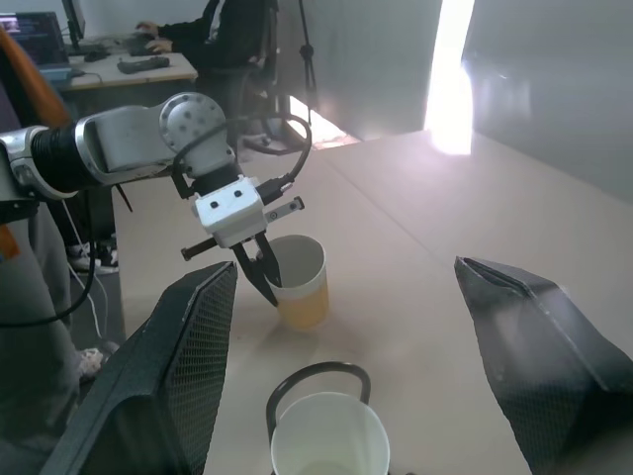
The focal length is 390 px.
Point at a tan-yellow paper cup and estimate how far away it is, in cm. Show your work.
Pixel: (302, 294)
Edge pixels: (295, 234), (302, 329)
Apparent span = √((302 - 295)² + (329 - 234)²) = 95 px
Real span ≈ 10.4 cm
Distance = focal length × real span / apparent span = 390 × 10.4 / 95 = 42.7 cm
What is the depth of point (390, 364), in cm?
38.7
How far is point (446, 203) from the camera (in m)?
0.651
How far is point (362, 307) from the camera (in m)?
0.452
